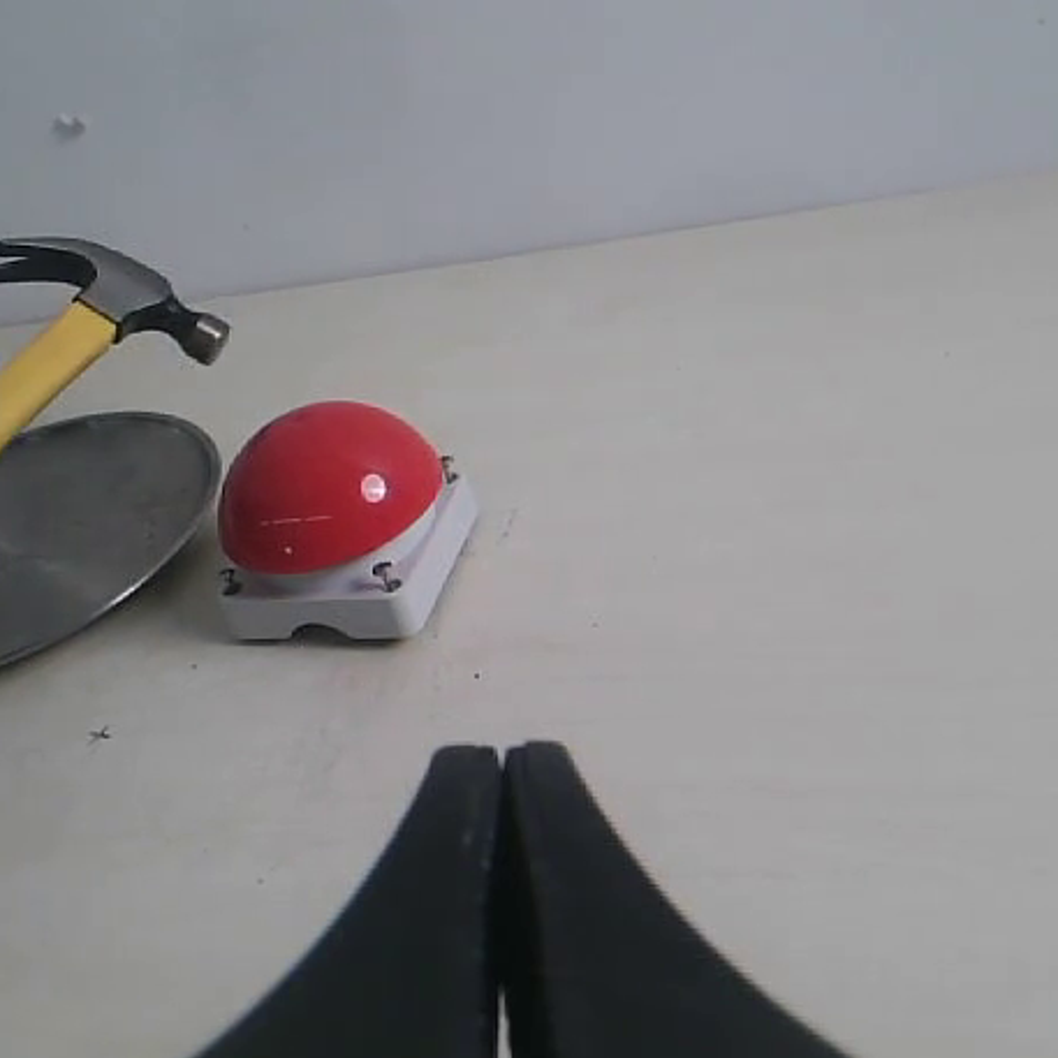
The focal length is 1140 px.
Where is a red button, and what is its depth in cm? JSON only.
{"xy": [336, 475], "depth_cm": 43.6}
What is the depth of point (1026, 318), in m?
0.52
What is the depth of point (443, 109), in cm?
67.4
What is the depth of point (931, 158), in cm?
63.6
